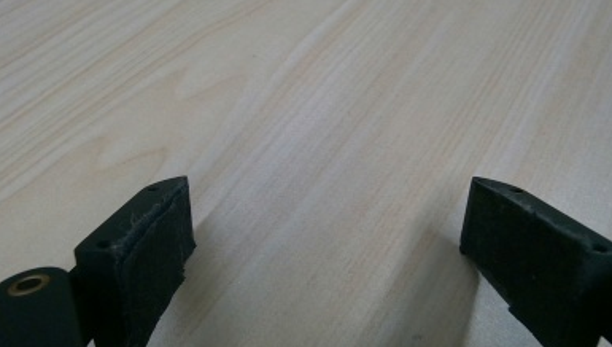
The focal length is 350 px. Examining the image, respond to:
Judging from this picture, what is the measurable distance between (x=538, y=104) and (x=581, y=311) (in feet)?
0.305

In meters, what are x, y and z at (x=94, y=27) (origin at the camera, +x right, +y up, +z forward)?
(-0.091, 0.063, 0.146)

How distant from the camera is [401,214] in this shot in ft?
0.359

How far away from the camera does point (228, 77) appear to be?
134 mm

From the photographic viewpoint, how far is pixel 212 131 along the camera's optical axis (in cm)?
12.2

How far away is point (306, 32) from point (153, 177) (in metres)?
0.087

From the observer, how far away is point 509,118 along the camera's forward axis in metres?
0.128

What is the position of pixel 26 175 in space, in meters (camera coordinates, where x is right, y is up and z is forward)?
(-0.094, -0.001, 0.112)

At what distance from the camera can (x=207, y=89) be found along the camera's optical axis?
0.430 ft

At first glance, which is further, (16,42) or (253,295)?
(16,42)

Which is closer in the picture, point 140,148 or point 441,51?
point 140,148

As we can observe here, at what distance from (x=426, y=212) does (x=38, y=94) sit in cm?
14.8

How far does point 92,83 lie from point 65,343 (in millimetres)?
114

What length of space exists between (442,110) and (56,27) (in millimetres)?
164

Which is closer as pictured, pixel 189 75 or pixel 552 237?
pixel 552 237

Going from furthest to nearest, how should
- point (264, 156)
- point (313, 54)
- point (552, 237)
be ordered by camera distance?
point (313, 54) > point (264, 156) > point (552, 237)

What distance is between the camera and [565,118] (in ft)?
0.422

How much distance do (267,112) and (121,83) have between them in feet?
0.194

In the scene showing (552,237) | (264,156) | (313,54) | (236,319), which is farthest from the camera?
(313,54)

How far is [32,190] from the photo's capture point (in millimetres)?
110

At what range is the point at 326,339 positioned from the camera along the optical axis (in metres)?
0.092

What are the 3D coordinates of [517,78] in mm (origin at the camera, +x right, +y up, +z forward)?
(83, 37, 137)

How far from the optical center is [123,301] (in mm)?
60
